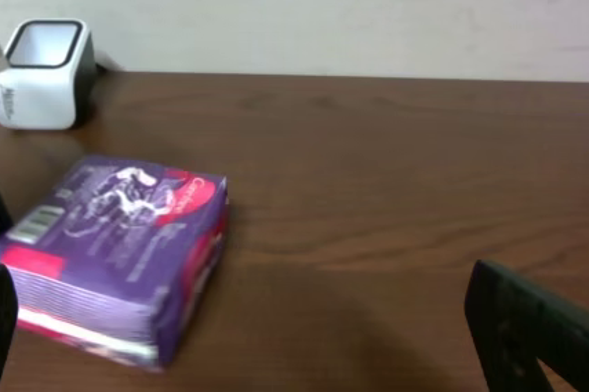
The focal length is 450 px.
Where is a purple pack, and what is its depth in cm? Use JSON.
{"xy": [108, 254], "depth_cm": 24.0}
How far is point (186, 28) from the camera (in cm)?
57.0
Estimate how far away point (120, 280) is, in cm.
22.6
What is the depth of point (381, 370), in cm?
25.0
